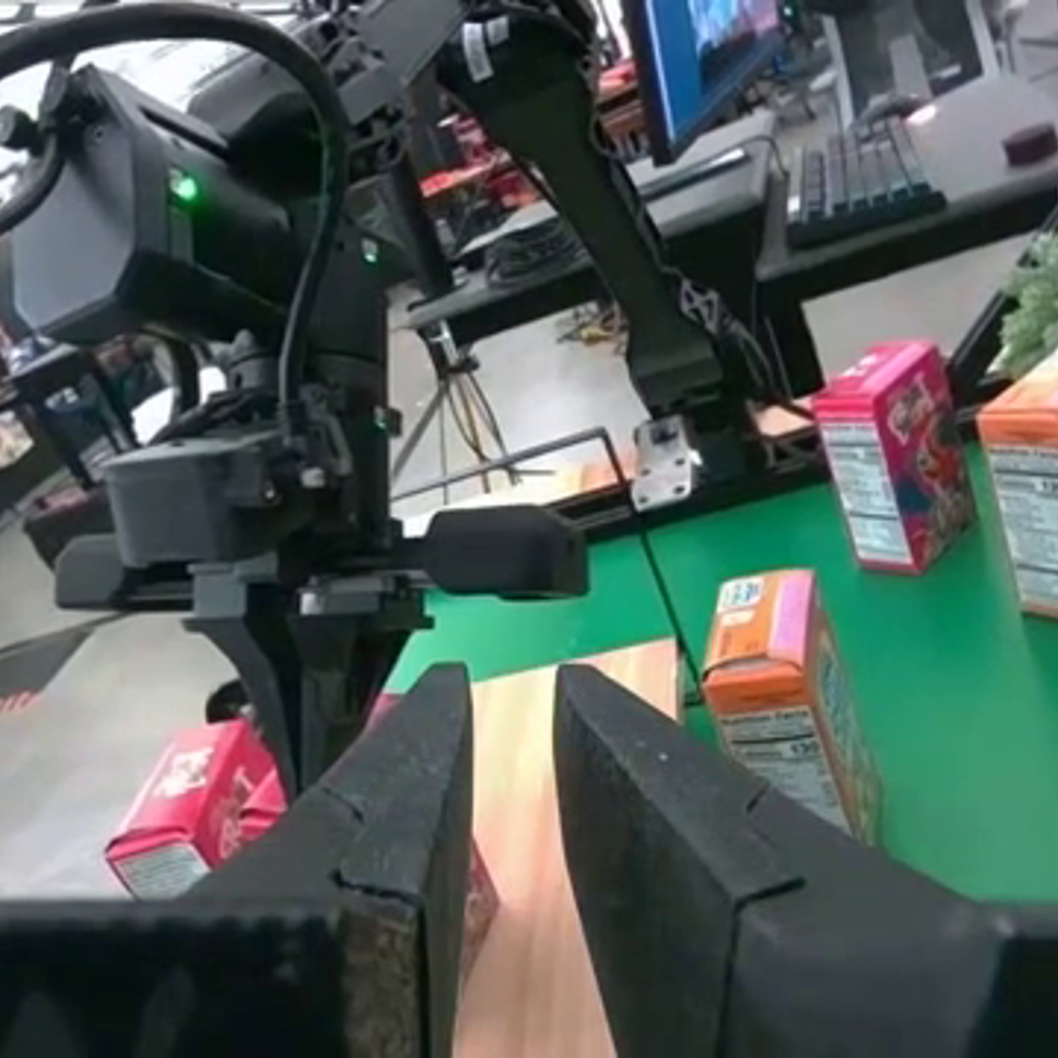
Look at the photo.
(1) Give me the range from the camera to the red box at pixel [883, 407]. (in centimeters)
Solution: approx. 54.3 cm
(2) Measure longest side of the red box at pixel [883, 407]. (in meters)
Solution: approx. 0.137 m
